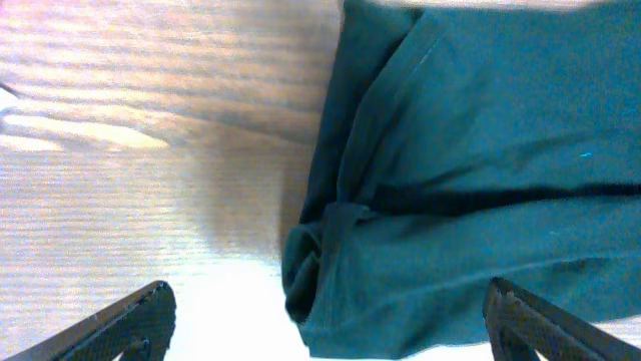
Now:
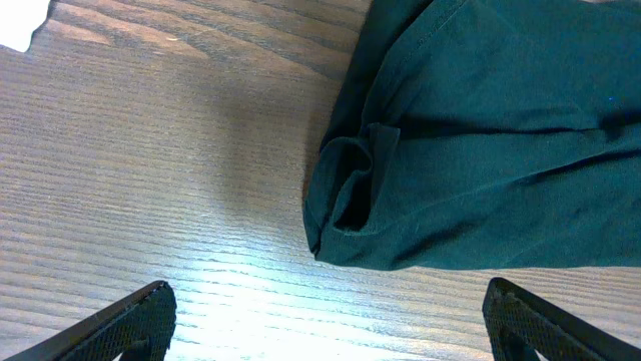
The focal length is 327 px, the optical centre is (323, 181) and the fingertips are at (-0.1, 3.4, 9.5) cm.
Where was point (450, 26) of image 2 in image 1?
[427, 64]
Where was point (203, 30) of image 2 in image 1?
[159, 117]
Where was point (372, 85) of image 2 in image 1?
[345, 149]
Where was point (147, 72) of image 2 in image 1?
[104, 173]
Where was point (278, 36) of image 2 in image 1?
[241, 108]
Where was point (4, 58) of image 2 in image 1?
out of view
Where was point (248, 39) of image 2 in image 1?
[209, 118]
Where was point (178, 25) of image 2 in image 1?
[132, 116]
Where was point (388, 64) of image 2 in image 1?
[360, 121]
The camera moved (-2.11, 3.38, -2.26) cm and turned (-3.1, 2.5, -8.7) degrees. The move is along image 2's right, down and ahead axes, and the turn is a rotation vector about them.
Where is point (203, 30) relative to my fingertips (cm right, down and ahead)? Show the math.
Same point in image 1: (159, 117)
Lens distortion: small
Corrected for the turn = (159, 117) rotated by (3.1, -2.5, 8.7) degrees = (152, 71)
Parallax in x = 152 - 203 = -51 px
Pixels from centre = 152 - 323 = -171 px
Depth = (focal length * move right - pixels from centre * move ahead) / parallax = (327 * (-2.11) - (-171) * (-2.26)) / (-51) = (-689.97 - 386.46) / (-51) = -1076.43 / (-51) = 21.1 cm
Right of the camera = (x - centre x) * depth / focal length = (203 - 323) * 21.1 / 327 = -7.7 cm
Down from the camera = (y - centre y) * depth / focal length = (30 - 181) * 21.1 / 327 = -9.7 cm
Offset = (right, down, depth) - fingertips = (-7.7, -9.7, 21.1) - (-0.1, 3.4, 9.5) = (-7.6, -13.1, 11.6) cm
Would closing now pinch that exact spot? no
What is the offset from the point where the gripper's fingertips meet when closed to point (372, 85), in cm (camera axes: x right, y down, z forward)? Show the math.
Same point in image 1: (345, 149)
Lens distortion: small
Corrected for the turn = (345, 149) rotated by (3.1, -2.5, 8.7) degrees = (337, 134)
Parallax in y = 134 - 85 = 49 px
Pixels from centre = 134 - 181 = -47 px
Depth = (focal length * move down - pixels from centre * move ahead) / parallax = (327 * 3.38 - (-47) * (-2.26)) / 49 = (1105.26 - 106.22) / 49 = 999.04 / 49 = 20.4 cm
Right of the camera = (x - centre x) * depth / focal length = (372 - 323) * 20.4 / 327 = 3.1 cm
Down from the camera = (y - centre y) * depth / focal length = (85 - 181) * 20.4 / 327 = -6.0 cm
Offset = (right, down, depth) - fingertips = (3.1, -6.0, 20.4) - (-0.1, 3.4, 9.5) = (3.2, -9.4, 10.9) cm
Would closing now pinch that exact spot? no
